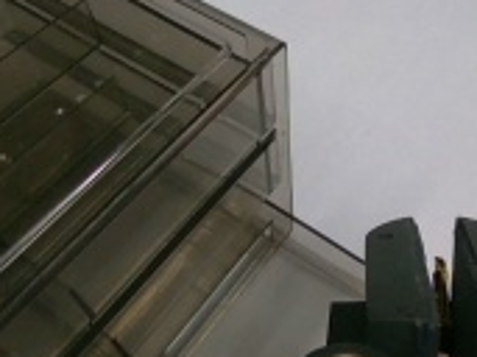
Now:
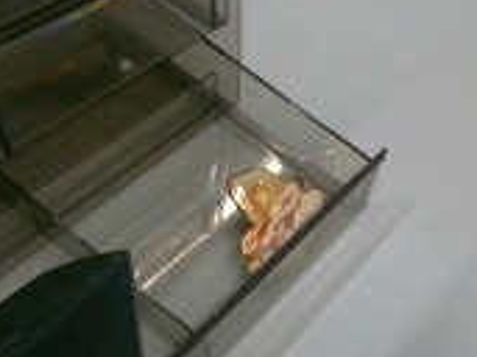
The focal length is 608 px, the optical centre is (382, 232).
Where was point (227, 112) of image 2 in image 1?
[282, 243]
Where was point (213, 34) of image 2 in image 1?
[271, 196]
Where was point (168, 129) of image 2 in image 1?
[237, 270]
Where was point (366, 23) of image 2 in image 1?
[392, 113]
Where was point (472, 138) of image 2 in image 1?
out of view
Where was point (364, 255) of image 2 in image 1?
out of view
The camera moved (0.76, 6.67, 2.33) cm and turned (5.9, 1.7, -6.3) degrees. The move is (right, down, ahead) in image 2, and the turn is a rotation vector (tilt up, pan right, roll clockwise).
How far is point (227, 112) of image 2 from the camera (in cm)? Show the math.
Same point in image 1: (282, 243)
Lens distortion: small
Without the rotation = (282, 243) rotated by (-5.9, -1.7, 6.3) degrees = (259, 294)
Parallax in y = 294 - 112 = 182 px
Pixels from centre = 294 - 232 = 62 px
Depth = (focal length * move down - pixels from centre * move ahead) / parallax = (608 * 6.67 - 62 * 2.33) / 182 = (4055.36 - 144.46) / 182 = 3910.9 / 182 = 21.5 cm
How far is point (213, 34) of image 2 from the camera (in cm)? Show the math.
Same point in image 1: (271, 196)
Lens distortion: small
Without the rotation = (271, 196) rotated by (-5.9, -1.7, 6.3) degrees = (254, 246)
Parallax in y = 246 - 34 = 212 px
Pixels from centre = 246 - 232 = 14 px
Depth = (focal length * move down - pixels from centre * move ahead) / parallax = (608 * 6.67 - 14 * 2.33) / 212 = (4055.36 - 32.62) / 212 = 4022.74 / 212 = 19.0 cm
